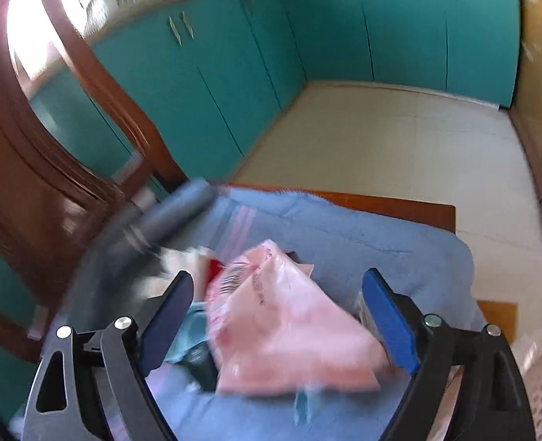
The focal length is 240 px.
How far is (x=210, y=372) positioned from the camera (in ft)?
0.462

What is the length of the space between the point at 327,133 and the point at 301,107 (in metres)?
0.304

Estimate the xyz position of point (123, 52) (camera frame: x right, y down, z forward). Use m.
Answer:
(-0.410, -0.448, 0.438)

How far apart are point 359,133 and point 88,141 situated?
3.312 feet

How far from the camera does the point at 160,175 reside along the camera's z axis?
13.26 inches

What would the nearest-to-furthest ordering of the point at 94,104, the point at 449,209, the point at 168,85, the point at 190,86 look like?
the point at 449,209, the point at 94,104, the point at 168,85, the point at 190,86

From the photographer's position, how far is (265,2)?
31.28 inches

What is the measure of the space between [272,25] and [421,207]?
3.821 ft

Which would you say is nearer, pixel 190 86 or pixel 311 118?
pixel 190 86

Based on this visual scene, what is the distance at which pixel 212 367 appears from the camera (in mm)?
142

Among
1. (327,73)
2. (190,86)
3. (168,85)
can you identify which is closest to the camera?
(168,85)

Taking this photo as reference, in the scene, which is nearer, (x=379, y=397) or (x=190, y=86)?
(x=379, y=397)

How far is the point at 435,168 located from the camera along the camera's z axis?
0.731 metres

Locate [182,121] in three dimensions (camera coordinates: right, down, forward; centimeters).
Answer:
(-29.4, -31.8, 70.0)

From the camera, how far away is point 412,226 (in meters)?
0.199

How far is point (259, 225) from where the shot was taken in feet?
0.873

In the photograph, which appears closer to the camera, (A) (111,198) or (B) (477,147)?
(A) (111,198)

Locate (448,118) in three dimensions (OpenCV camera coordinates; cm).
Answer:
(85.6, -48.0, 84.2)

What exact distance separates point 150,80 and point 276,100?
708mm

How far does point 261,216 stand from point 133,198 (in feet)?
0.631

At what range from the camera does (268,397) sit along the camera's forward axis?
0.164m

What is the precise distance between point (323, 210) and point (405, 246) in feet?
0.306

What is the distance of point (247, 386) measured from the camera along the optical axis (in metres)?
0.099
